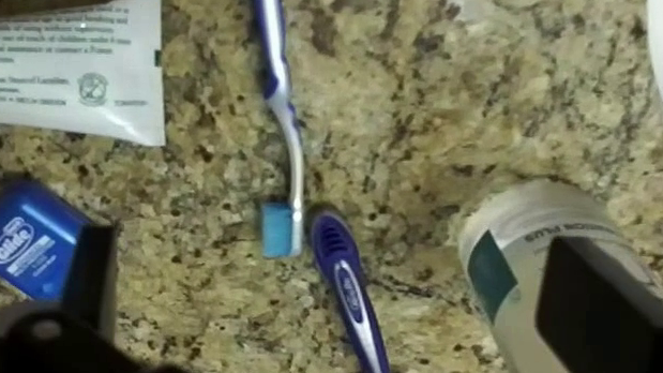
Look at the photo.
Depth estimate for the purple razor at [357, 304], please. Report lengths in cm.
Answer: Roughly 33.4 centimeters from the viewpoint.
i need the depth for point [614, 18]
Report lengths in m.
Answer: Looks like 0.292 meters.
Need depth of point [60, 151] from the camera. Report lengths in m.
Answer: I'd estimate 0.288 meters.
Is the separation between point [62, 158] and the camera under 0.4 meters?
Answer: Yes.
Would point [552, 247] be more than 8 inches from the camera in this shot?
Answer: No.
